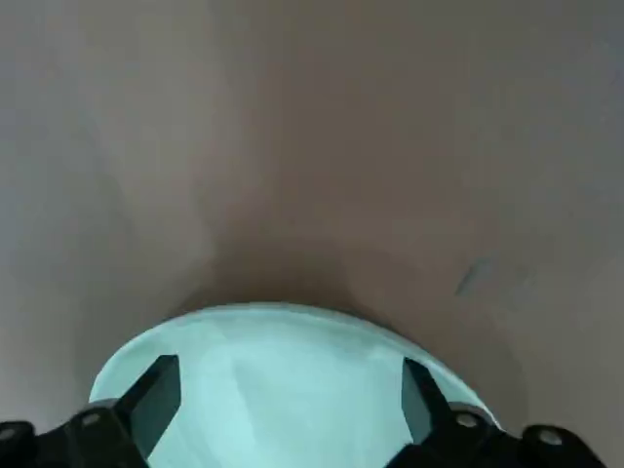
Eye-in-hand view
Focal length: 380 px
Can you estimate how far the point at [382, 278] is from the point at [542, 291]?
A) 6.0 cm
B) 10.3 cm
A) 6.0 cm
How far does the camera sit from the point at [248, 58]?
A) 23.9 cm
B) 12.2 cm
B) 12.2 cm
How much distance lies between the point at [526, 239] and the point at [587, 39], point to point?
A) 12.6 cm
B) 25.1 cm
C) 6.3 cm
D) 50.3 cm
C) 6.3 cm
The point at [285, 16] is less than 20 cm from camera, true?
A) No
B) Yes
B) Yes
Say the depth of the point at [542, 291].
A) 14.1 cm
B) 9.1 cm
A) 14.1 cm
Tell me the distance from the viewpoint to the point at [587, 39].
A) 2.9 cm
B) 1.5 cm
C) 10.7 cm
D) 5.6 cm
C) 10.7 cm
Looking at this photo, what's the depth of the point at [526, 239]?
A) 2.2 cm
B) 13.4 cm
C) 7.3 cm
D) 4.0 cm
B) 13.4 cm
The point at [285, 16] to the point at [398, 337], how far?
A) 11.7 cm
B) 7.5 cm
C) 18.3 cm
A) 11.7 cm
